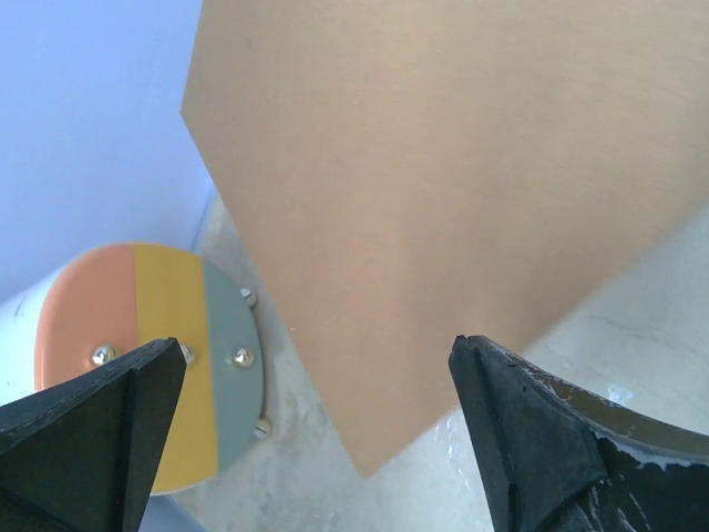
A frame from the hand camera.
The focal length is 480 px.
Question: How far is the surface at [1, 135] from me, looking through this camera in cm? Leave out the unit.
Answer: 46.3

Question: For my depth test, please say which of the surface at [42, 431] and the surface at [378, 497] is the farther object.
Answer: surface at [378, 497]

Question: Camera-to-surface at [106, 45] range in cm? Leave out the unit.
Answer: 51.5

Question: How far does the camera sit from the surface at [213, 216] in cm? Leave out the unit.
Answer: 64.8

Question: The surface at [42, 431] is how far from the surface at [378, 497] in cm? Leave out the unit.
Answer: 42.8

